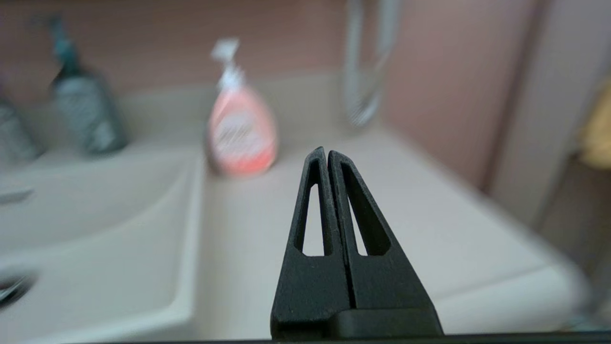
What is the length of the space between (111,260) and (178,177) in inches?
6.01

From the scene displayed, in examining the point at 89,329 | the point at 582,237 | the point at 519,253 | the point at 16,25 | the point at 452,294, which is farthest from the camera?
the point at 582,237

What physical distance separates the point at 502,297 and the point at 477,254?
5.9cm

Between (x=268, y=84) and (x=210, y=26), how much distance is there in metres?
0.141

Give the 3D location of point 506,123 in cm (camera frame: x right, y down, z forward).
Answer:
(49.1, -12.2, 75.2)

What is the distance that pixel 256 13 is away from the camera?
1.794 ft

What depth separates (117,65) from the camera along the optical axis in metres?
0.545

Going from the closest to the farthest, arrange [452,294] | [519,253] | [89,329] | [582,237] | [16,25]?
1. [89,329]
2. [452,294]
3. [519,253]
4. [16,25]
5. [582,237]

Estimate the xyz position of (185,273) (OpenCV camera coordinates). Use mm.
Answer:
(-115, 94, 289)

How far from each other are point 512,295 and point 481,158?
0.591 metres

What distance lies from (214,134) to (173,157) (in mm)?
79

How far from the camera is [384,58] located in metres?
0.603

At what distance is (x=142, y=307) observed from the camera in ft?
1.163

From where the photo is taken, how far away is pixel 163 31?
53.2 centimetres

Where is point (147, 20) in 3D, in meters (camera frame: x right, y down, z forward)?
(-0.271, -0.260, 0.518)

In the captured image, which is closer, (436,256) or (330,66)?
(436,256)

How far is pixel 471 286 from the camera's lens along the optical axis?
32.3cm

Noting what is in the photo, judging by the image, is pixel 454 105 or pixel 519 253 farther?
pixel 454 105

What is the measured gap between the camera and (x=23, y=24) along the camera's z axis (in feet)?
1.611

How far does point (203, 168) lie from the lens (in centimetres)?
45.8

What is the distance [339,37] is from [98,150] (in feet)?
1.548

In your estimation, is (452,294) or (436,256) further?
(436,256)

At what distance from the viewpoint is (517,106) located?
0.715 metres
